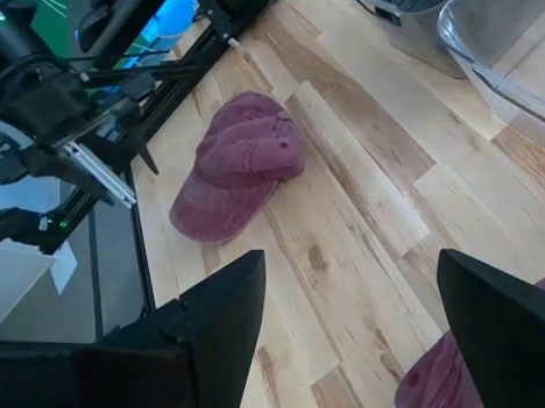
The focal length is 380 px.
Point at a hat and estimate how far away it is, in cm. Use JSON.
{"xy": [249, 150], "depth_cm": 41.9}
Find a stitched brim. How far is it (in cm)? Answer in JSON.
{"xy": [213, 210], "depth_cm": 46.0}
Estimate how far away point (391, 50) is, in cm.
43.5
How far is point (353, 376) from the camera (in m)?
0.33
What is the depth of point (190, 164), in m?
0.60
